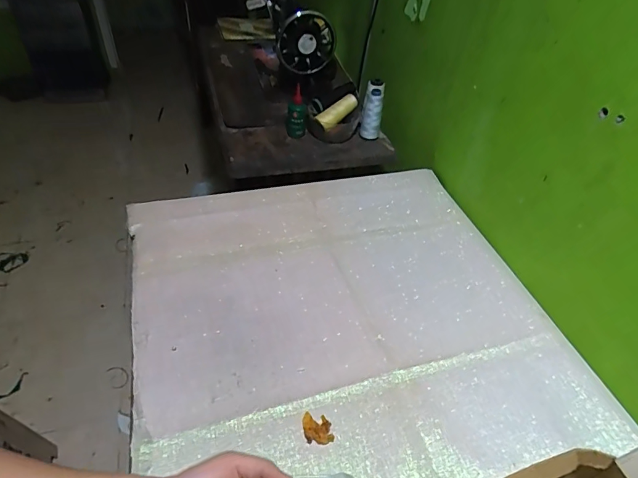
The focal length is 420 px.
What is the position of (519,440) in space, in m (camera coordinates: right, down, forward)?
(0.242, 0.243, 0.509)

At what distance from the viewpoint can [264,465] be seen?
13.04 inches

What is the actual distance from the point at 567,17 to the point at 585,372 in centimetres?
46.6

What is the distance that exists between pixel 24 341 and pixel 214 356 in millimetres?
1090

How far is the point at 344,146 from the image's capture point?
938 millimetres

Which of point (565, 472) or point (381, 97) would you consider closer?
point (565, 472)

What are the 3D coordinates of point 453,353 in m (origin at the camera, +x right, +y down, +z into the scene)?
(0.188, 0.161, 0.590)

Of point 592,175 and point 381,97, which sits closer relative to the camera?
point 592,175

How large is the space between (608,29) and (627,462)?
1.521 feet

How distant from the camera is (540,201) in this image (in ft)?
2.066

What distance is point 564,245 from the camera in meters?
0.602

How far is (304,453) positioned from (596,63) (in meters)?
0.579

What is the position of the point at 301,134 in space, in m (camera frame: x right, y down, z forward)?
(-0.041, -0.241, 0.970)

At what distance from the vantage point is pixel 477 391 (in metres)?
0.554

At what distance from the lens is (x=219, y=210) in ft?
2.491

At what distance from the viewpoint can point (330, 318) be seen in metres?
0.625

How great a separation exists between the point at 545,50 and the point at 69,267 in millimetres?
1623

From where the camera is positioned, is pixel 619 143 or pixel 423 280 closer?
pixel 619 143

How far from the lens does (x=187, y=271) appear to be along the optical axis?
2.195ft

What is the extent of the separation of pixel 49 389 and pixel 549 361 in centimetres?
128.9

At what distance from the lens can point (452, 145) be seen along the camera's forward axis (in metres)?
0.818

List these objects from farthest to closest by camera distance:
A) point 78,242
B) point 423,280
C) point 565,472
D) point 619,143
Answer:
point 78,242 → point 423,280 → point 619,143 → point 565,472

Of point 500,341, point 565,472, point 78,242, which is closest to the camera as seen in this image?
point 565,472
